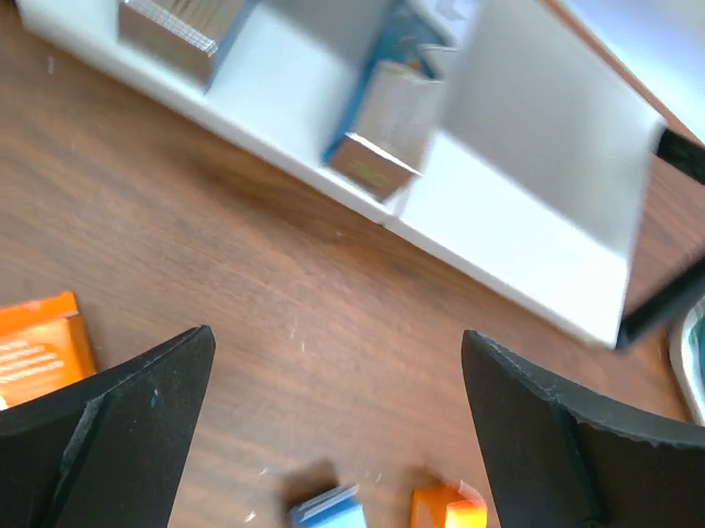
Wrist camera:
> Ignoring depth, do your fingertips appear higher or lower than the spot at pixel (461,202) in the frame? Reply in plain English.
The fingertips are lower in the frame.
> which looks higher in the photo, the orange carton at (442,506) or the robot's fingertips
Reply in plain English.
The robot's fingertips are higher in the photo.
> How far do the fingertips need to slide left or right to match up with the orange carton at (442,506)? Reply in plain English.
I'd say 2.4 inches to the right.
